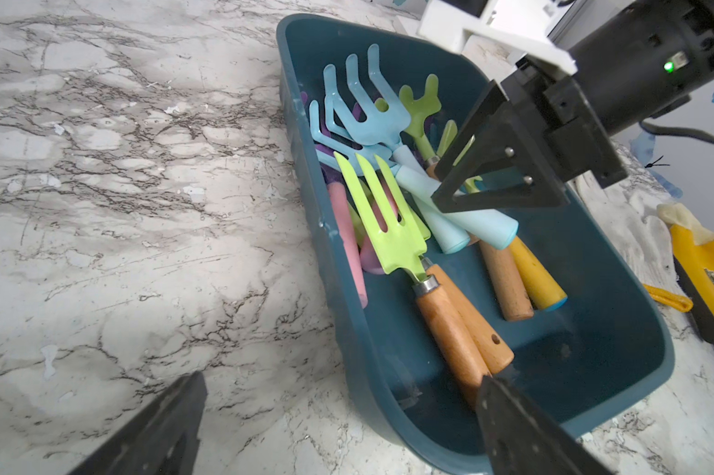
Align with the wooden handle at pixel <496, 352>: left or right?
Right
what's the forward distance to the wooden handle at pixel <496, 352> from the fingertips along the tool axis
About 8.1 cm
